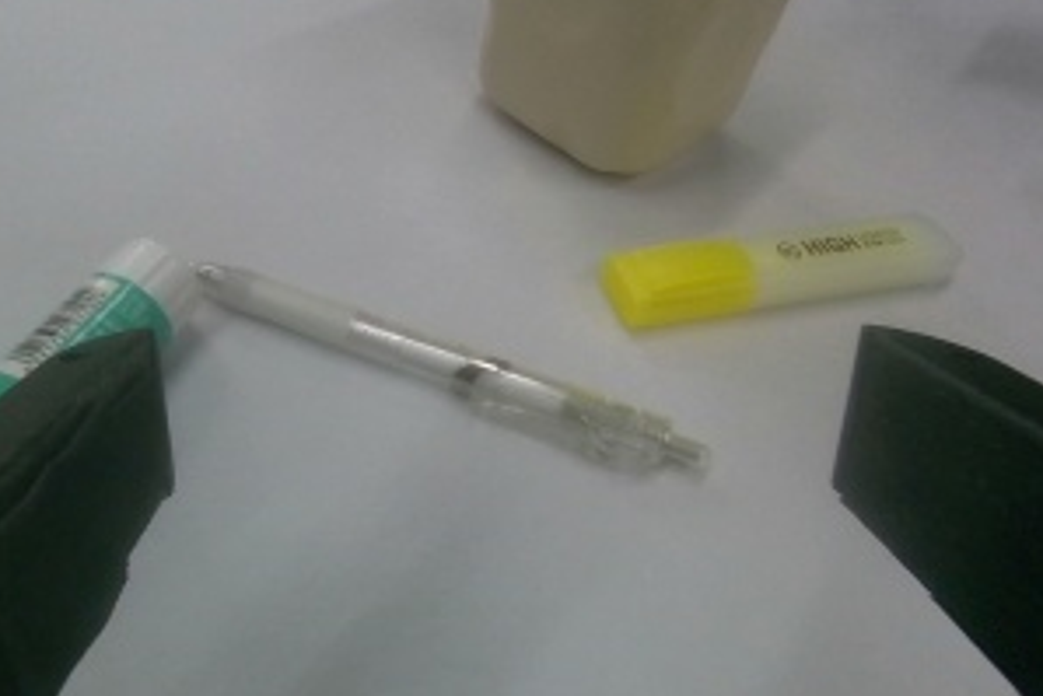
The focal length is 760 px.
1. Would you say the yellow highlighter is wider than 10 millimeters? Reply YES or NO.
YES
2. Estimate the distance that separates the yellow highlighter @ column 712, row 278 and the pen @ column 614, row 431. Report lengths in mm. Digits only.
62
